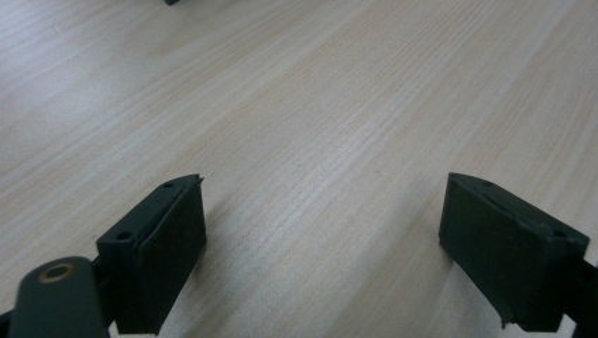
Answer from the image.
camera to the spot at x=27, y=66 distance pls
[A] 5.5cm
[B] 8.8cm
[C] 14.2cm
[C] 14.2cm
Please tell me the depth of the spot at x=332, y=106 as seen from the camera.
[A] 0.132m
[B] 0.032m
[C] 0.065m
[A] 0.132m
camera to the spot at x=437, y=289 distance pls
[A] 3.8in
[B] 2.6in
[A] 3.8in
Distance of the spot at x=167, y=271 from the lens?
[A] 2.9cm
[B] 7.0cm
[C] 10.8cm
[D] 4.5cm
[B] 7.0cm
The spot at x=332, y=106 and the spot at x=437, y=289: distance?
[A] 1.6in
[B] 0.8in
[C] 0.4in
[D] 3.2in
[D] 3.2in
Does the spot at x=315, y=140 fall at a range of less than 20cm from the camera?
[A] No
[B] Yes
[B] Yes
